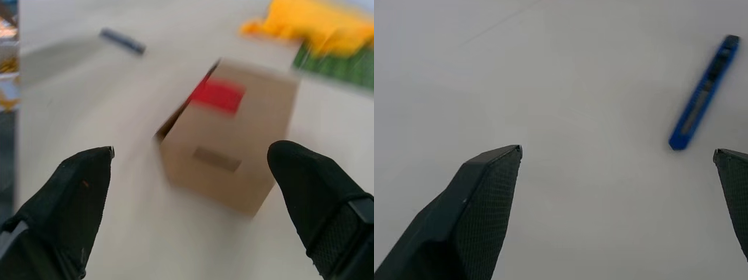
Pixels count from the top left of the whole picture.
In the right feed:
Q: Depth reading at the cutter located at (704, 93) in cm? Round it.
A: The cutter located at (704, 93) has a depth from the camera of 23 cm.
